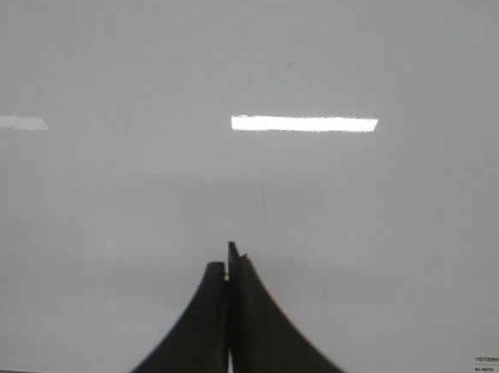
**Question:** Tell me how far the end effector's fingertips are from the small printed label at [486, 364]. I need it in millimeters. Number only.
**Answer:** 305

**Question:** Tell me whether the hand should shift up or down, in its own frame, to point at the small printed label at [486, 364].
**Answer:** down

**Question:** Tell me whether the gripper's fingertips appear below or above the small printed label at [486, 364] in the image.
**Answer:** Above.

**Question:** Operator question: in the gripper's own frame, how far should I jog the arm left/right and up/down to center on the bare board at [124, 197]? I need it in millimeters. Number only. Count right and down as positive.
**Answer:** -82, 59

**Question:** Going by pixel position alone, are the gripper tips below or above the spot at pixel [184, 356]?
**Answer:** Above.

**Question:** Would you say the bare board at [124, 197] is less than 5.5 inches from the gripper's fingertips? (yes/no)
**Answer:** No.

